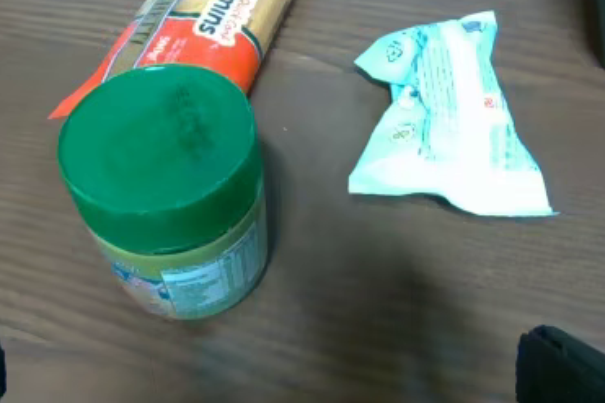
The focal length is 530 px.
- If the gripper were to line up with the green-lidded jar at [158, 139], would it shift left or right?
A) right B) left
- B
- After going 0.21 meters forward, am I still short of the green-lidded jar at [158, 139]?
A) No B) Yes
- A
